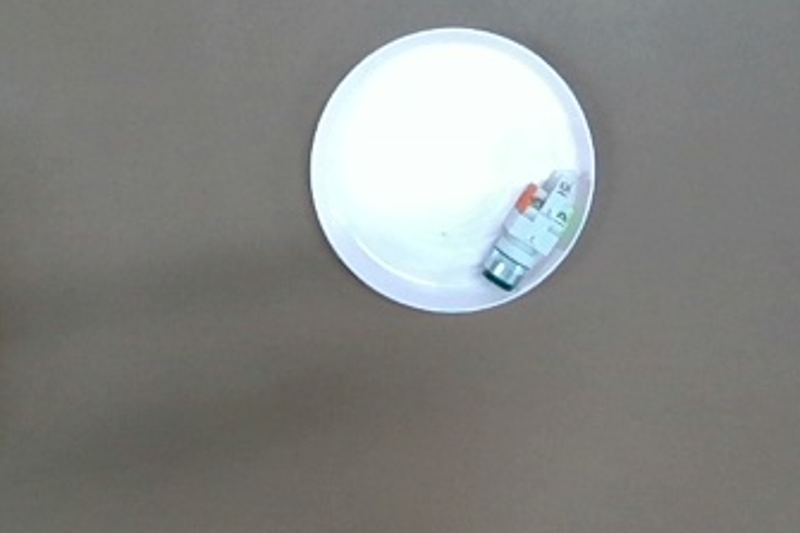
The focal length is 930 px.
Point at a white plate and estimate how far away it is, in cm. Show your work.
Location: (452, 118)
Opposite edges: (311, 170), (593, 170)
Span in the image = 593 - 311 = 282 px
Actual span: about 18.5 cm
Depth = focal length * actual span / span in the image = 930 * 18.5 / 282 = 61.0 cm
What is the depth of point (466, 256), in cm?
62.5
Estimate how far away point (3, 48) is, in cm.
61.0
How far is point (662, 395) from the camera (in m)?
0.643
